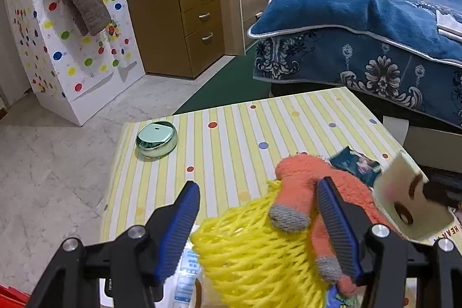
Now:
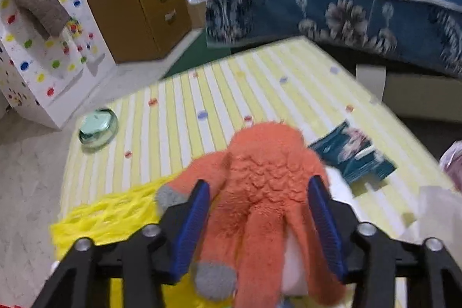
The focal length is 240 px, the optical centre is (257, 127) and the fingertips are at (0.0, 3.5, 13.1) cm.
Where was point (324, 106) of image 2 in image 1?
[365, 151]
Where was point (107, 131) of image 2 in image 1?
[168, 144]
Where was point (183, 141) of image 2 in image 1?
[247, 166]
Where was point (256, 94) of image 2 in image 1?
[310, 134]
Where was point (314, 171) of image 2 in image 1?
[370, 202]
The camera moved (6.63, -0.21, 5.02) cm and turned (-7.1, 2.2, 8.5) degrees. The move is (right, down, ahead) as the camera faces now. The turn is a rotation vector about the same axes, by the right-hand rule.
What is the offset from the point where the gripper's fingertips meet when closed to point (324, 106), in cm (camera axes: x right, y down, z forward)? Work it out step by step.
Match in image 1: (365, 151)
Lens distortion: too large to triangulate
Depth by eye ≈ 28.6 cm
Right of the camera ≈ 8.2 cm
Down from the camera ≈ -2.6 cm
From the fingertips = (right, down, depth) - fingertips = (8.2, -2.6, 28.6) - (0.0, 3.5, 13.1) = (8.2, -6.1, 15.5) cm
If I closed now, would that point be between the fingertips? no
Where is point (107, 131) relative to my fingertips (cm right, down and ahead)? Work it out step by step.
Match in image 1: (168, 144)
Lens distortion: too large to triangulate
Depth by eye ≈ 29.0 cm
Right of the camera ≈ -21.2 cm
Down from the camera ≈ 0.6 cm
From the fingertips = (right, down, depth) - fingertips = (-21.2, 0.6, 29.0) - (0.0, 3.5, 13.1) = (-21.2, -2.9, 15.9) cm
If I closed now, would that point be between the fingertips? no
